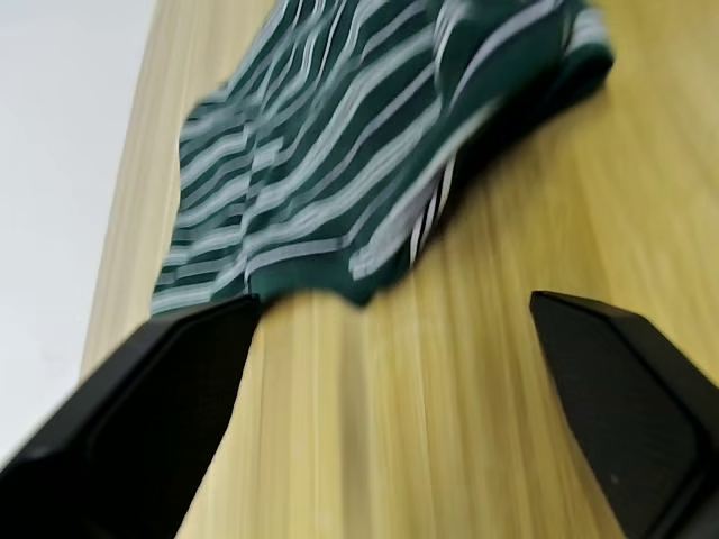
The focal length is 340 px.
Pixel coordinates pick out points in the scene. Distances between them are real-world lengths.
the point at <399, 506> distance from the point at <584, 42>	16.9 cm
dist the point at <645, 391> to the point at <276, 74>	28.7 cm
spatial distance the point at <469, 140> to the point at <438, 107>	2.8 cm
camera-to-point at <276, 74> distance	25.3 cm
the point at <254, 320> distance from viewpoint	9.2 cm
